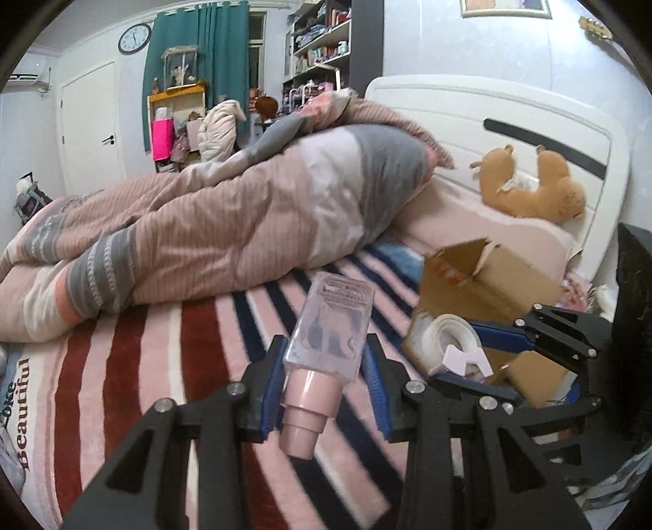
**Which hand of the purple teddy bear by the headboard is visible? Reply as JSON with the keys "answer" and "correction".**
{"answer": null, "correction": "The teddy bear by the headboard is tan brown, not purple."}

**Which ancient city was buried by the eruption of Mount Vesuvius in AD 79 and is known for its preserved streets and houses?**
Pompeii

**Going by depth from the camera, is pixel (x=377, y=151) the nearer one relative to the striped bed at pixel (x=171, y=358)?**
no

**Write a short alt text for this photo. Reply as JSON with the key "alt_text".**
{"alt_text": "Black gripper jaws hold a clear and pink plastic bottle over a bed in a bedroom."}

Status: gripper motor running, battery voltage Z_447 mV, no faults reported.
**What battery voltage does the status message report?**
Z_447 mV

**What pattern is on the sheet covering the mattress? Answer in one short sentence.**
The sheet has stripes in pink, white, reddish brown and dark navy.

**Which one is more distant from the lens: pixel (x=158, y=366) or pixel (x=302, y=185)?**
pixel (x=302, y=185)

